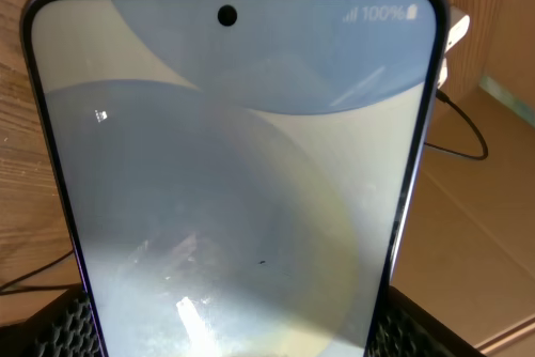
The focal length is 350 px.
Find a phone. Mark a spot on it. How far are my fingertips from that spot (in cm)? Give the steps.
Where the fingertips would meet: at (219, 306), depth ≈ 9.5 cm
Phone: at (235, 102), depth ≈ 6.4 cm
Forward = object depth - fingertip depth = 6.4 - 9.5 = -3.1 cm
Right of the fingertips ≈ 0.3 cm
Down from the fingertips ≈ -4.9 cm
Total distance = √(forward² + right² + down²) = √((-3.1)² + 0.3² + (-4.9)²) = 5.8 cm
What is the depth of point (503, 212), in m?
0.750
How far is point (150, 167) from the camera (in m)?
0.071
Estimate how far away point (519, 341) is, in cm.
71.0
